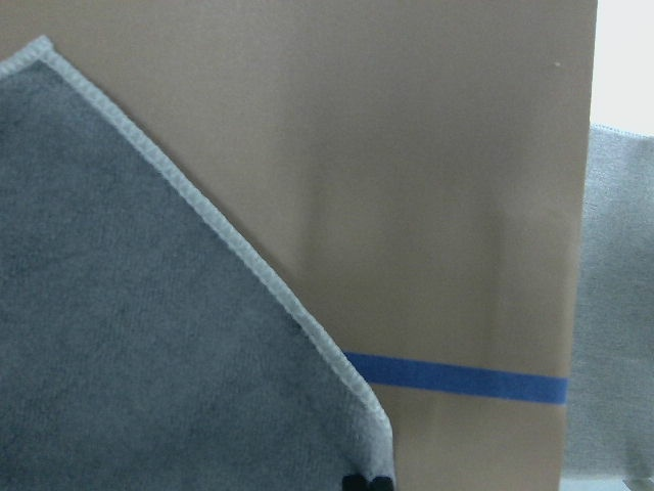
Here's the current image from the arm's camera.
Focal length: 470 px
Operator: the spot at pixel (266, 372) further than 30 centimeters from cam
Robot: no
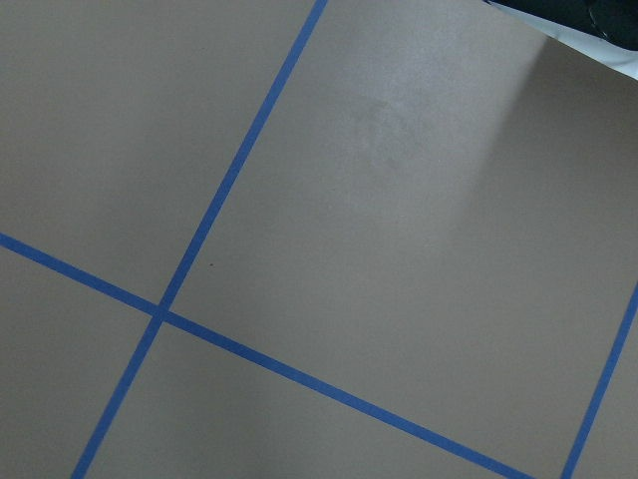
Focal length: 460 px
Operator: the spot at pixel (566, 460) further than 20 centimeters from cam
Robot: yes
